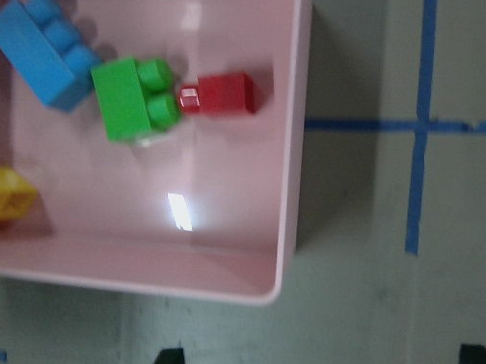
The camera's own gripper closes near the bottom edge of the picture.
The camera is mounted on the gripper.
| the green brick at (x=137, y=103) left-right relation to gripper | Left |
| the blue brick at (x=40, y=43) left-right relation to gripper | Left |
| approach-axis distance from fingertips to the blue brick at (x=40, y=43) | 23.2 cm |
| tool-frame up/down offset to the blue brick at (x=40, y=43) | Up: 16.0 cm |
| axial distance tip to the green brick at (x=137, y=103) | 21.0 cm |
